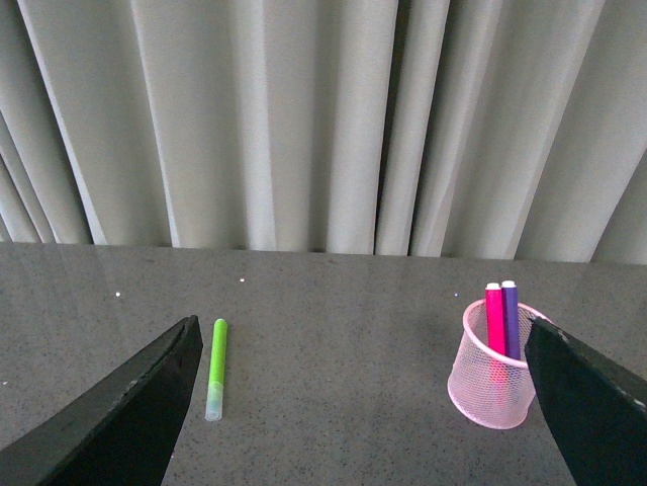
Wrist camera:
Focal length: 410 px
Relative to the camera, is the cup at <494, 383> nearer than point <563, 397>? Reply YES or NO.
NO
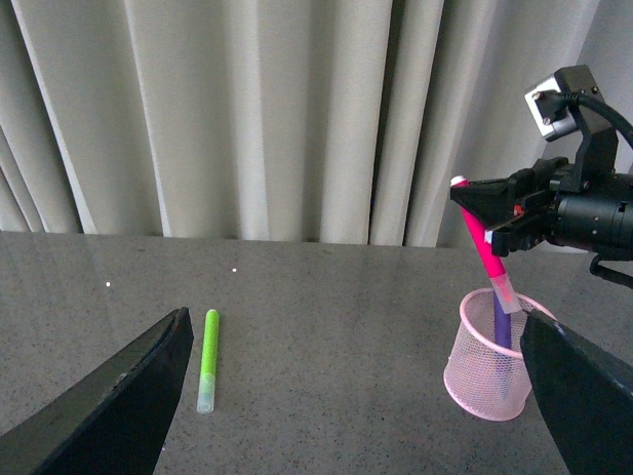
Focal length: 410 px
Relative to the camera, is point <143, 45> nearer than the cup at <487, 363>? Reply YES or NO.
NO
